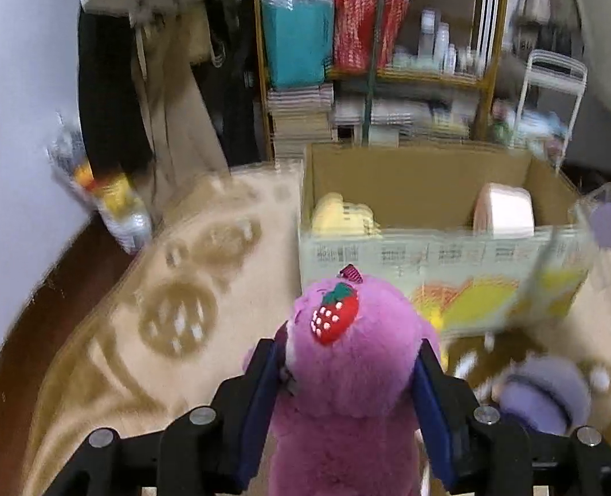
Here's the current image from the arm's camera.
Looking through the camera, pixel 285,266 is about 36.7 centimeters away.
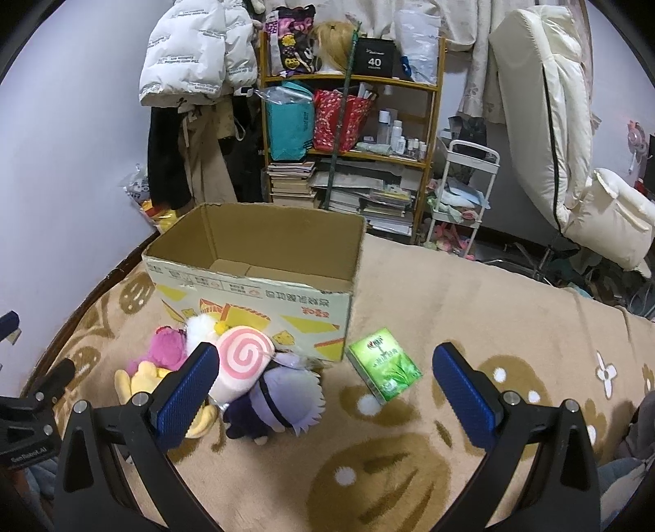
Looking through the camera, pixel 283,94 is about 77.4 centimeters away.
